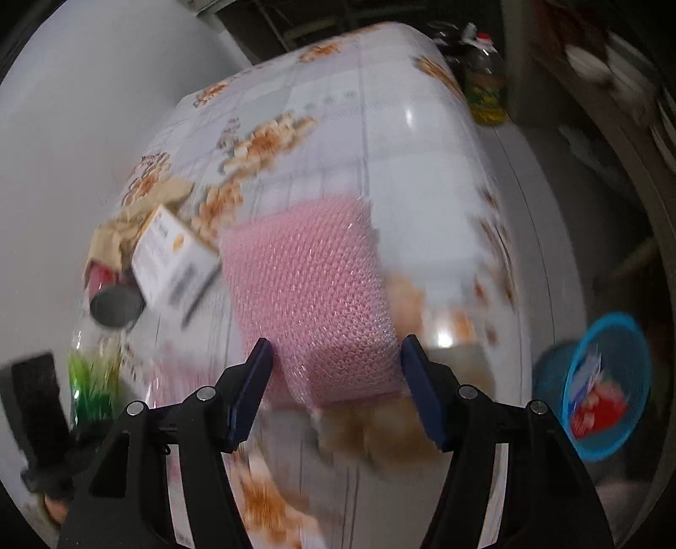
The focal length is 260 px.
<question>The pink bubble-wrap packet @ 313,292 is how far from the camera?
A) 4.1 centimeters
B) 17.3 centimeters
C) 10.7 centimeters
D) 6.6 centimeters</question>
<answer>C</answer>
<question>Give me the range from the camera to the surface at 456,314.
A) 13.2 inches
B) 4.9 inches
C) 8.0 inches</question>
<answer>B</answer>
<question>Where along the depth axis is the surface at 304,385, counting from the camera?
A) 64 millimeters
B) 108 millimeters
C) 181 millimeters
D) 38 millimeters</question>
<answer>B</answer>
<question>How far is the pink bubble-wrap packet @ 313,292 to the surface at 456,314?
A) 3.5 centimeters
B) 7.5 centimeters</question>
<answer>B</answer>
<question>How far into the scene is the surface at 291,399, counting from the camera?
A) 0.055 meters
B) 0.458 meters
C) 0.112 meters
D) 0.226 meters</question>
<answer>C</answer>
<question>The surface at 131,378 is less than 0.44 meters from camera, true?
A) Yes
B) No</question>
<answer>A</answer>
